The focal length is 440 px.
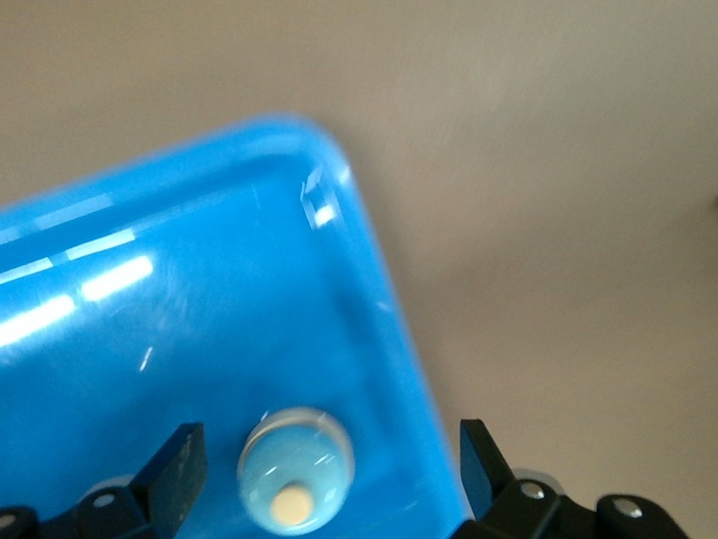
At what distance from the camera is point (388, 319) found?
0.217 m

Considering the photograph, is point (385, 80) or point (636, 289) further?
point (636, 289)

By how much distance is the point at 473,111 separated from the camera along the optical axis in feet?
0.785

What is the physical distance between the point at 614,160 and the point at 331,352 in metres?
0.197

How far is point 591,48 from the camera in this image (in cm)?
24.1

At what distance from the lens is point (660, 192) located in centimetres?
25.5

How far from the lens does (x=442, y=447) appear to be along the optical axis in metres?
0.227

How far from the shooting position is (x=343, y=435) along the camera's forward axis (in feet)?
0.807

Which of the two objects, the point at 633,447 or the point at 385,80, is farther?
the point at 633,447

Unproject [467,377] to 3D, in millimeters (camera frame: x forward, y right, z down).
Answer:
(259, 63, 64)

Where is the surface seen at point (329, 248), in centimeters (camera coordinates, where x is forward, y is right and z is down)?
(23.7, -1.8, -1.2)

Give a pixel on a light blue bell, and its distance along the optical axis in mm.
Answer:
[295, 472], 219 mm

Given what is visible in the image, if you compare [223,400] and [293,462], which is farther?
[223,400]

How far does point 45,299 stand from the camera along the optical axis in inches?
8.95

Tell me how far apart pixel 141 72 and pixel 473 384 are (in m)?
0.251

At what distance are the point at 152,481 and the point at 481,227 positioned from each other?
0.200 metres

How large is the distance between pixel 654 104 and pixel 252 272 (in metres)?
0.248

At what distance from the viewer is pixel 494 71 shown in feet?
0.779
